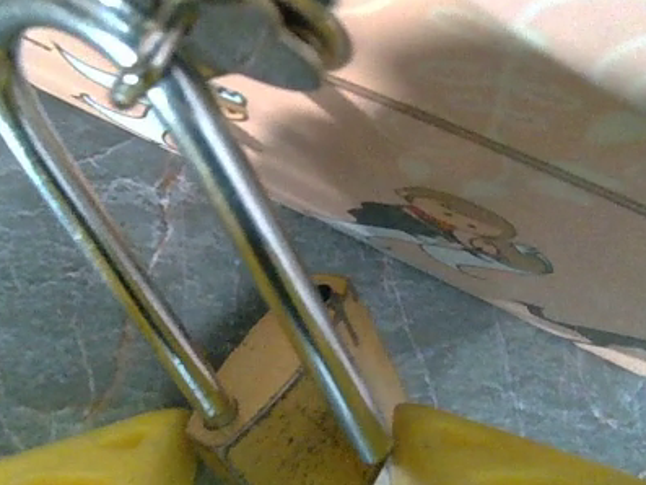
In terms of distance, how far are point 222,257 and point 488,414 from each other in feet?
0.184

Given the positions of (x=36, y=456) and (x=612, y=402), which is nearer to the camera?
(x=36, y=456)

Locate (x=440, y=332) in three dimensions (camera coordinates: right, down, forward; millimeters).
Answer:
(20, 16, 114)

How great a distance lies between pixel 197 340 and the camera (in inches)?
3.81

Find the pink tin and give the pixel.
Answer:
[542, 139]

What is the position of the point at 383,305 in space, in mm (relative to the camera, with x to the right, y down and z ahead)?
(10, 10, 110)

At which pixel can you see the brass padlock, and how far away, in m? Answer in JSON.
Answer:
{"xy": [290, 438], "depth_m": 0.084}

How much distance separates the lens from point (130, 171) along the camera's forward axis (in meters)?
0.094

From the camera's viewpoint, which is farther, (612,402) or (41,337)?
(612,402)

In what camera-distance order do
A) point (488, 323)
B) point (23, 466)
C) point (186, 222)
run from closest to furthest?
point (23, 466) < point (186, 222) < point (488, 323)

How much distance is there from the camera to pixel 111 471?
7.2 centimetres

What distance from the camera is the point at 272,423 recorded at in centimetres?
8.3

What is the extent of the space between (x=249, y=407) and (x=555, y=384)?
0.067 metres

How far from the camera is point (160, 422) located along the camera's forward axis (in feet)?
0.276

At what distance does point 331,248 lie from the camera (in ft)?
0.349

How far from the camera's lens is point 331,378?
0.219 feet

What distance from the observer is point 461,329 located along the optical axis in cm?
11.6

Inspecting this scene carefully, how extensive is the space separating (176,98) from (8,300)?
5.9cm

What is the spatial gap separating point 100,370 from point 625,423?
0.100m
